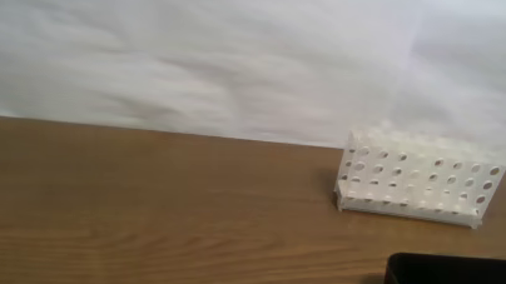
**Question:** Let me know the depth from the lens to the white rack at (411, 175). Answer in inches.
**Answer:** 18.9 in or so.

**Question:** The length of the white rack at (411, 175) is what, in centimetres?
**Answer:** Probably 18.9 cm.

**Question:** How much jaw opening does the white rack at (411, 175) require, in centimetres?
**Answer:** It's about 9.8 cm across.

